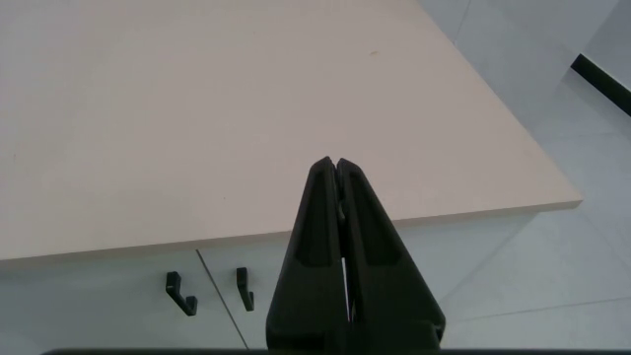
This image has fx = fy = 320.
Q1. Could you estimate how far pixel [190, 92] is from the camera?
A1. I'd say 44.1 centimeters.

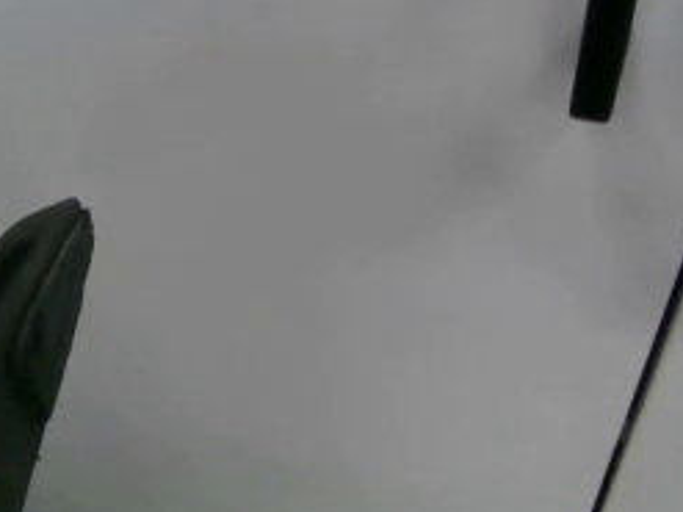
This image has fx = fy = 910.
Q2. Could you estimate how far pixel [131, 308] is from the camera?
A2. I'd say 40.3 centimeters.

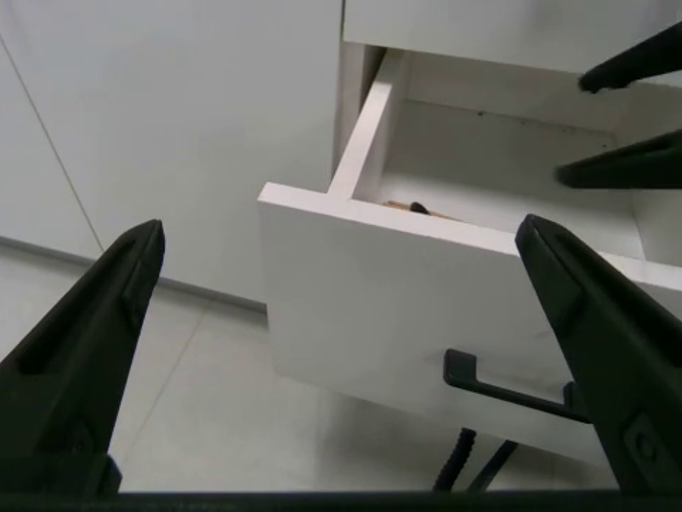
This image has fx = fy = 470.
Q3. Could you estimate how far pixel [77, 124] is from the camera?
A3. I'd say 52.7 centimeters.

